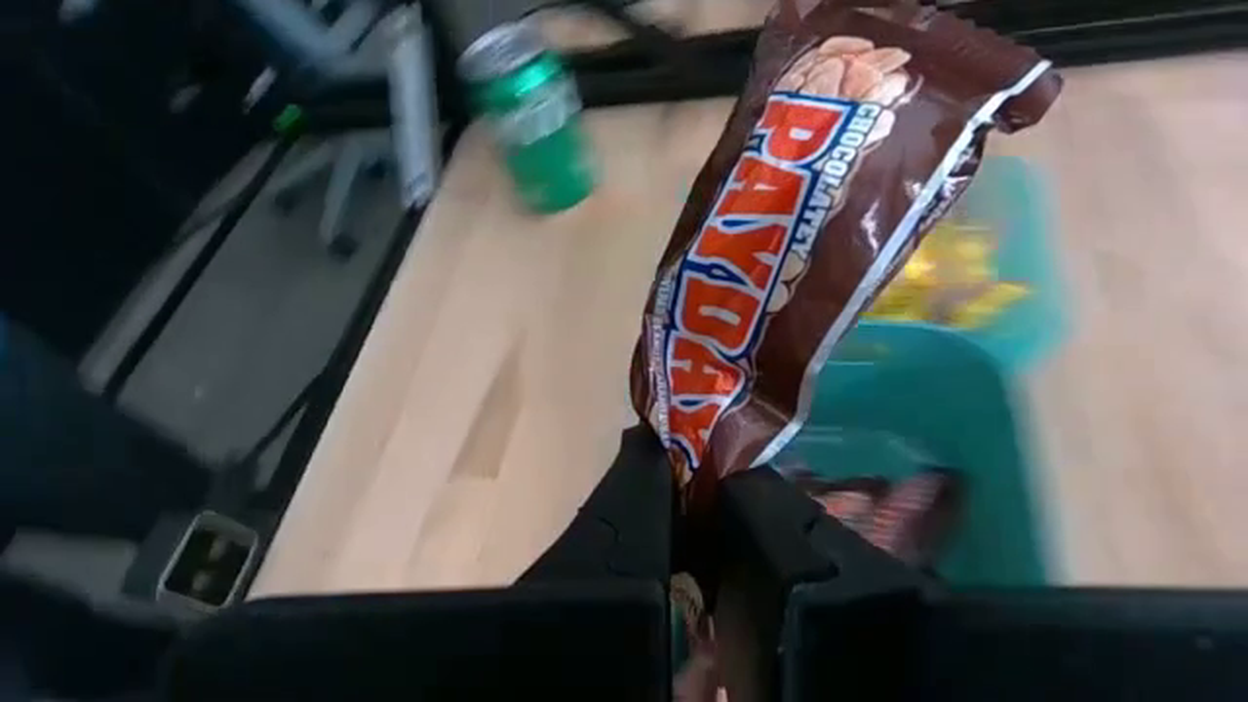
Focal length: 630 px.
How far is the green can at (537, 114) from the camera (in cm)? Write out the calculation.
Real span ≈ 6.3 cm
Endpoints: (495, 134), (578, 95)
Span in the image = √((578 - 495)² + (134 - 95)²) = 92 px
Depth = focal length · real span / span in the image = 630 · 6.3 / 92 = 43.1 cm
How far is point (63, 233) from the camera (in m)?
1.77
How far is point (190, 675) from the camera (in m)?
0.04
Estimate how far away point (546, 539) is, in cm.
33.9
